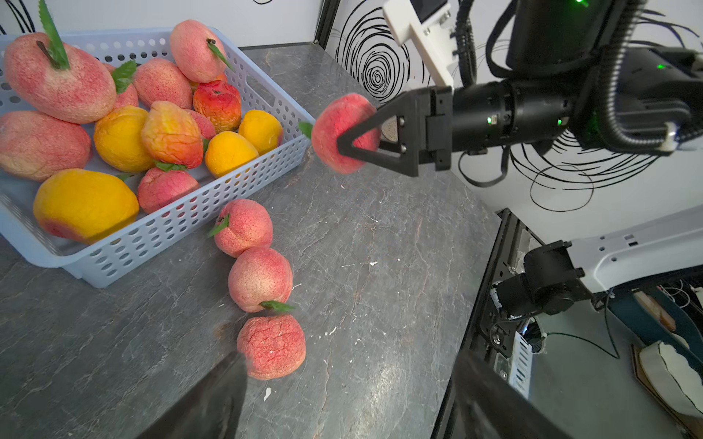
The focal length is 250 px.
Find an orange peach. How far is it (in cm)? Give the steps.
Pixel: (172, 141)
Endpoints: (167, 162), (181, 108)
Apparent size = sqrt((181 - 167)^2 + (162 - 108)^2) = 56 px
True size: about 6.1 cm
Depth = focal length * true size / apparent size = 250 * 6.1 / 56 = 27.2 cm
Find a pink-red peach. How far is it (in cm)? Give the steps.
Pixel: (260, 273)
Endpoints: (249, 249), (267, 301)
Apparent size = sqrt((267 - 249)^2 + (301 - 249)^2) = 55 px
True size: about 5.6 cm
Depth = focal length * true size / apparent size = 250 * 5.6 / 55 = 25.5 cm
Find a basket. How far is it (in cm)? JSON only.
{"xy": [99, 262], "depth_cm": 21.9}
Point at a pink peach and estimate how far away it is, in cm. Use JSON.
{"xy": [164, 186], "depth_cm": 26.9}
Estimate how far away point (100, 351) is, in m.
0.229
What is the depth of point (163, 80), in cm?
33.7
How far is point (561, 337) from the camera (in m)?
0.512
